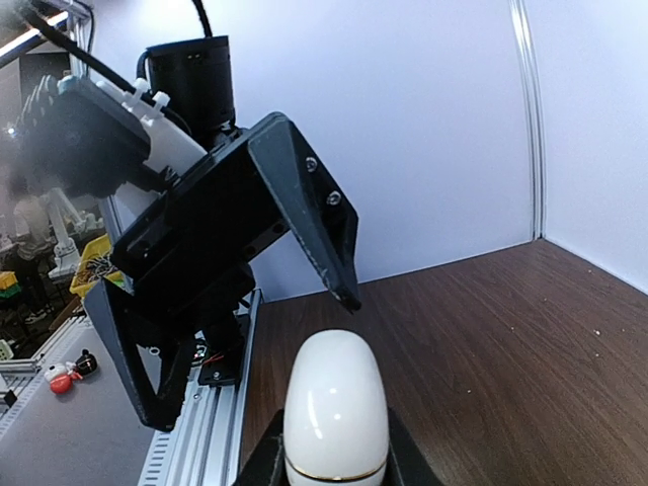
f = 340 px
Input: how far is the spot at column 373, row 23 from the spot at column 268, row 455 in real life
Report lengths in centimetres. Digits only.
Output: 74.3
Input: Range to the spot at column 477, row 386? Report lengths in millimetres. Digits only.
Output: 383
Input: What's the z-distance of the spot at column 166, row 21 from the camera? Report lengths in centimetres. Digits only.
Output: 54.8
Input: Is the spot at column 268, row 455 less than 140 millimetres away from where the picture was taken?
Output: yes
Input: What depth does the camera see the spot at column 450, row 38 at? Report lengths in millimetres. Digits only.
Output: 636
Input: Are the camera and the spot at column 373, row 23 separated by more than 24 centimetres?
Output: yes
